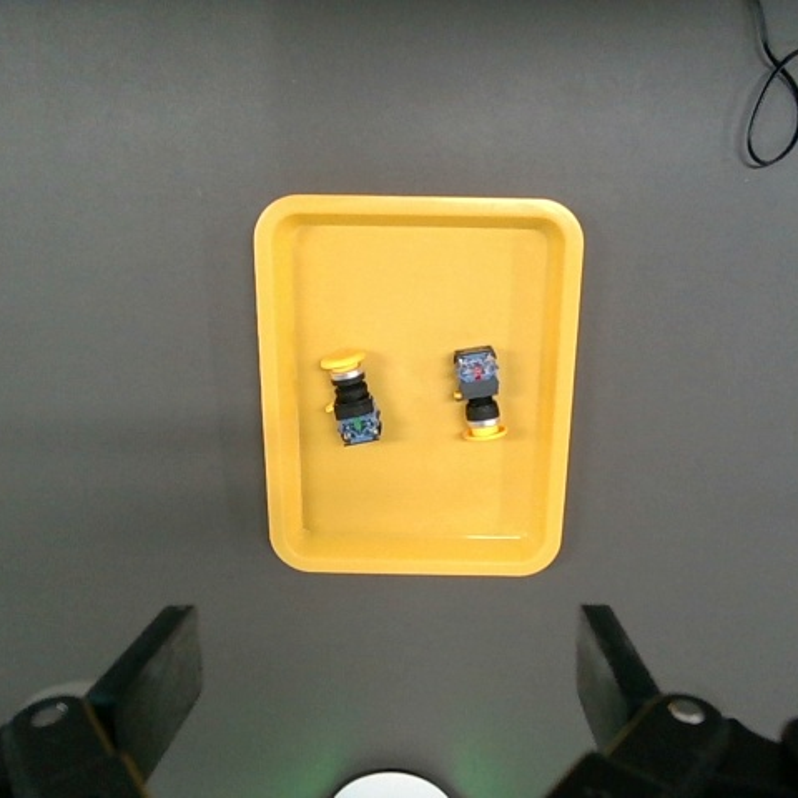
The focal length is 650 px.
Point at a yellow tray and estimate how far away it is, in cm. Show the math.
Location: (414, 225)
Edges: (415, 573), (420, 196)
Apparent span = √((420 - 415)² + (573 - 196)²) = 377 px
Physical span ≈ 33.6 cm
Depth = focal length · physical span / apparent span = 650 · 33.6 / 377 = 57.9 cm
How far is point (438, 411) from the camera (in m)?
0.582
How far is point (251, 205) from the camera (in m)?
0.540
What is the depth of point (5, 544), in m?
0.627
